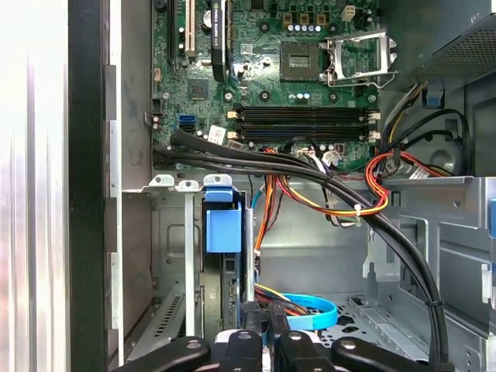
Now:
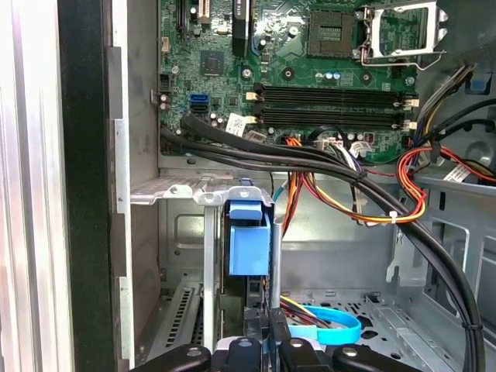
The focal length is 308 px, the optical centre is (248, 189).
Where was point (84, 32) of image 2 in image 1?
[87, 53]
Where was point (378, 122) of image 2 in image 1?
[346, 134]
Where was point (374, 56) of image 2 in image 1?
[338, 78]
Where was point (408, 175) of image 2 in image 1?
[376, 179]
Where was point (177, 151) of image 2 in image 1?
[167, 163]
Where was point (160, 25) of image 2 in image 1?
[153, 59]
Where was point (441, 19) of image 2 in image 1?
[391, 46]
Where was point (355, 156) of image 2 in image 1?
[327, 164]
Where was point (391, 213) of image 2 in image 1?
[356, 206]
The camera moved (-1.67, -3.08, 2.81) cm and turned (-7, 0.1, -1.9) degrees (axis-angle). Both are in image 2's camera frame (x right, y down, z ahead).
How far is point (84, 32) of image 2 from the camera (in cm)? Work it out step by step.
Match in image 1: (87, 53)
Lens distortion: small
Without the rotation = (87, 53) rotated by (7, -0.1, 1.9) degrees = (81, -1)
Shift in y = -1 - 32 = -33 px
Pixels from centre = -1 - 189 = -190 px
Depth = (focal length · move down - pixels from centre · move ahead) / shift = (308 · (-3.08) - (-190) · 2.81) / (-33) = (-948.64 - (-533.9)) / (-33) = -414.74 / (-33) = 12.6 cm
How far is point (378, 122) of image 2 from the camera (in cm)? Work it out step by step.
Match in image 1: (346, 134)
Lens distortion: small
Without the rotation = (346, 134) rotated by (7, -0.1, 1.9) degrees = (351, 98)
Shift in x = 351 - 378 = -27 px
Pixels from centre = 351 - 248 = 103 px
Depth = (focal length · move right - pixels from centre · move ahead) / shift = (308 · (-1.67) - 103 · 2.81) / (-27) = (-514.36 - 289.43) / (-27) = -803.79 / (-27) = 29.8 cm
